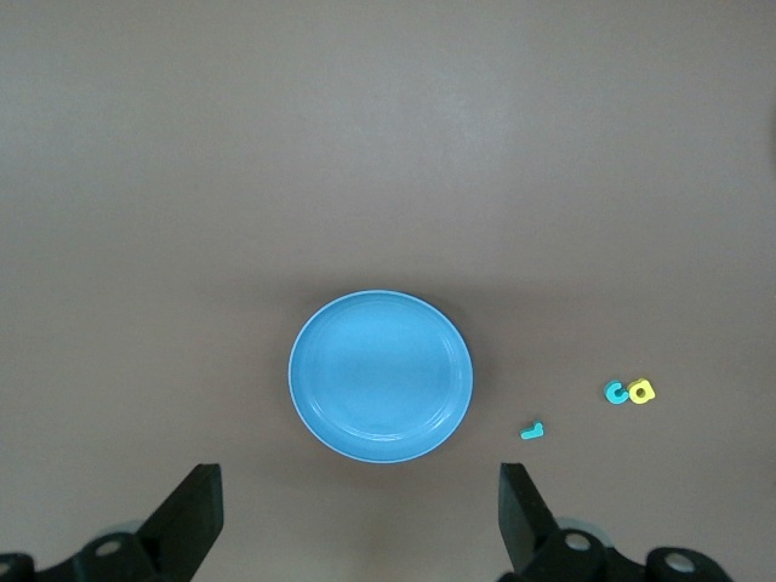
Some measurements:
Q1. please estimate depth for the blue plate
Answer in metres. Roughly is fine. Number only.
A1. 0.52

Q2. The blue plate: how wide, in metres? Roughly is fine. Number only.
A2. 0.20

